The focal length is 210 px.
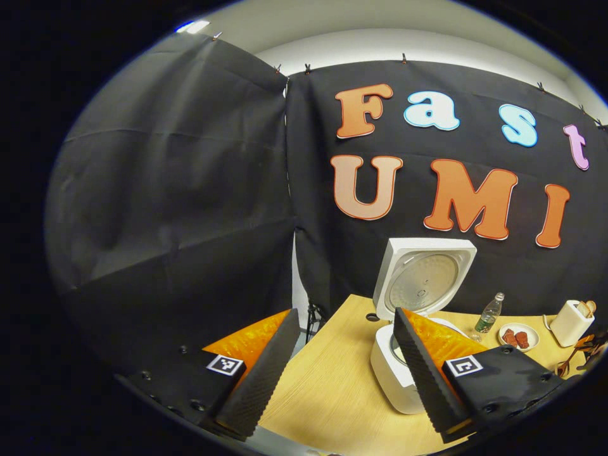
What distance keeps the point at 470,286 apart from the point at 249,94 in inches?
53.72

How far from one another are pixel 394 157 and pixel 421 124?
202 mm

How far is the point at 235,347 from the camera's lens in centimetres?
9.3

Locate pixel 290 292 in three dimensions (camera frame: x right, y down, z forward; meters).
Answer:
(-0.091, 0.427, 1.129)

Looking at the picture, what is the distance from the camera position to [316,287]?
1128 millimetres

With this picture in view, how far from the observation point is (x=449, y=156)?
1.847ft

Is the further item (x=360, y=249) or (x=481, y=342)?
(x=360, y=249)

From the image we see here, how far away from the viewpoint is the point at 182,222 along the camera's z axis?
1.828ft

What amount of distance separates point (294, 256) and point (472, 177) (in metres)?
0.959

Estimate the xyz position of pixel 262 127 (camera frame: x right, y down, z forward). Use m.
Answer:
(-0.217, -0.526, 0.832)

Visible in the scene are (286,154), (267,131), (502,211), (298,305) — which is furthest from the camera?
(298,305)

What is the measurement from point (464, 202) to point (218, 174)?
0.906 m

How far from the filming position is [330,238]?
102.7 centimetres

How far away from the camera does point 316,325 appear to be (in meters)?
1.220

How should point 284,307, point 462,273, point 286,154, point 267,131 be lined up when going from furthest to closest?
1. point 284,307
2. point 286,154
3. point 267,131
4. point 462,273

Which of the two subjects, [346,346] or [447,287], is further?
[346,346]

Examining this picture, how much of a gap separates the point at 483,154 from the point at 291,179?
0.886m

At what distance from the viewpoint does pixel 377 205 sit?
0.781 m

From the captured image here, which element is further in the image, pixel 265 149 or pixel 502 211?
pixel 265 149

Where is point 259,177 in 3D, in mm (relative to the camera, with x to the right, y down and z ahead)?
(-202, -250, 849)

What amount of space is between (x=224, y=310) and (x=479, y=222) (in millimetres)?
1052

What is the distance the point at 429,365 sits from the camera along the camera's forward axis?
2.32 inches

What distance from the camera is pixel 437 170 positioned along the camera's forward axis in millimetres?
600
